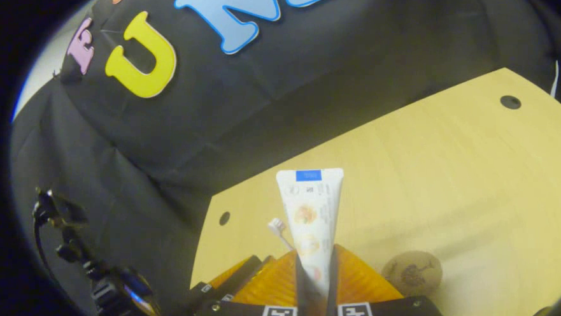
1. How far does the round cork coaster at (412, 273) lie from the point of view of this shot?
7.8 inches
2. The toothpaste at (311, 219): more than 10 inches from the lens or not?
no
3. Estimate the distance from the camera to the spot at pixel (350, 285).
3.3 inches
